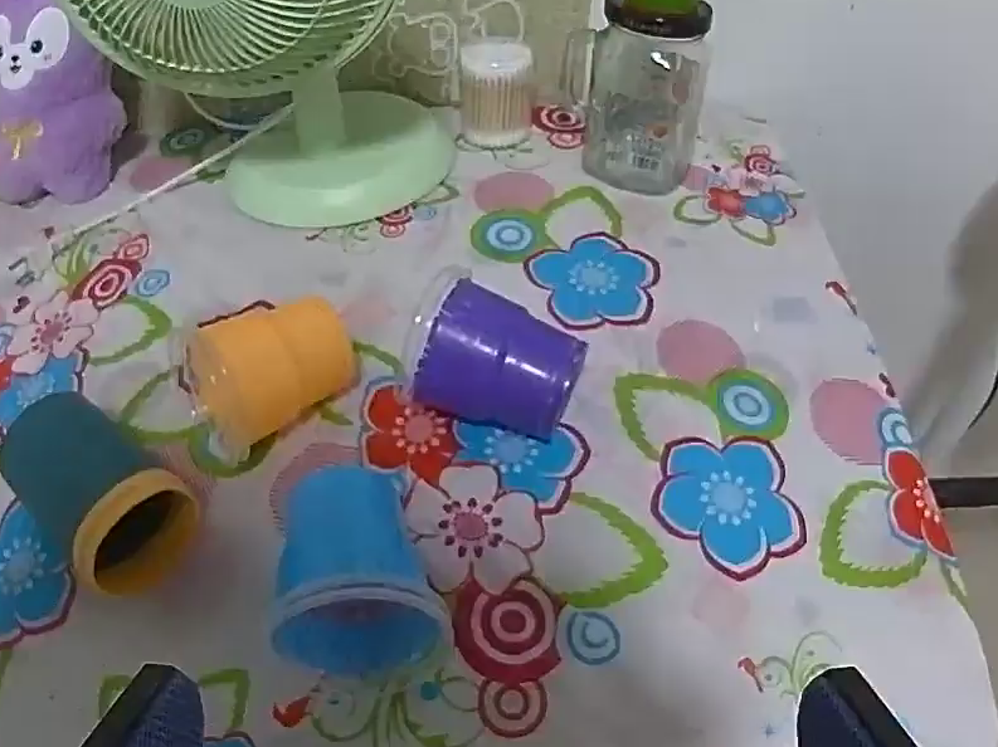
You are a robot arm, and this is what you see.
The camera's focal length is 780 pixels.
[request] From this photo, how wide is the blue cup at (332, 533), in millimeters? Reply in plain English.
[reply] To fit around the blue cup at (332, 533), the fingers should spread 58 millimeters.
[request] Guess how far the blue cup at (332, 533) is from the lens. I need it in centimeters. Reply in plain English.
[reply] Looking through the camera, the blue cup at (332, 533) is about 30.3 centimeters away.
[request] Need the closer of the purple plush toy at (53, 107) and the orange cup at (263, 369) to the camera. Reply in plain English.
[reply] Between the purple plush toy at (53, 107) and the orange cup at (263, 369), the lens is nearest to the orange cup.
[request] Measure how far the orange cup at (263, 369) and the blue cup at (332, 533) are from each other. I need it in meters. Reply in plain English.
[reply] Going straight from the orange cup at (263, 369) to the blue cup at (332, 533) covers 0.105 meters.
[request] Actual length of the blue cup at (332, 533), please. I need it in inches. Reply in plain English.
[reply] Tip to tip, the blue cup at (332, 533) measures about 3.7 inches.
